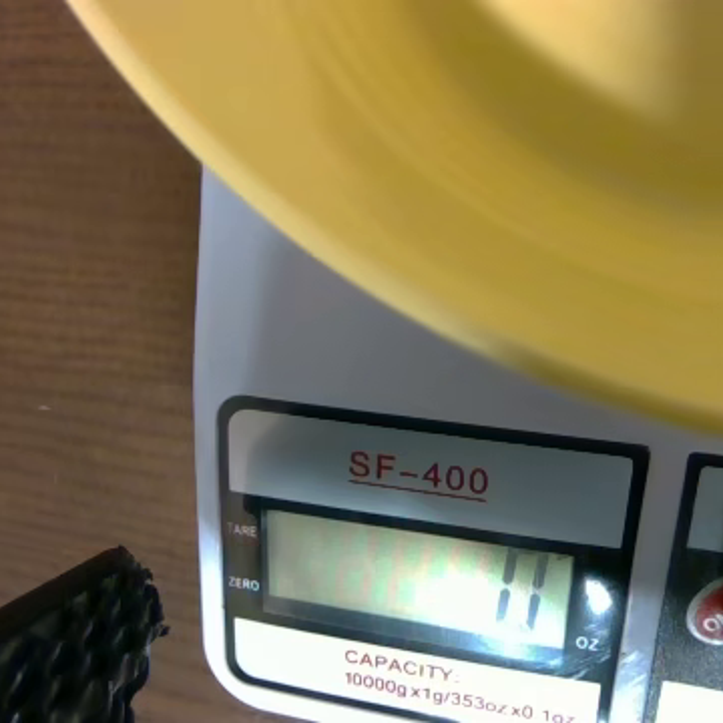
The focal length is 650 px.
Sighting down the gripper, is the red button within 2 centimetres of that line? True or false?
=> false
what is distance of the red button to the camera
Round it. Say it as you would aloud.
=> ten centimetres
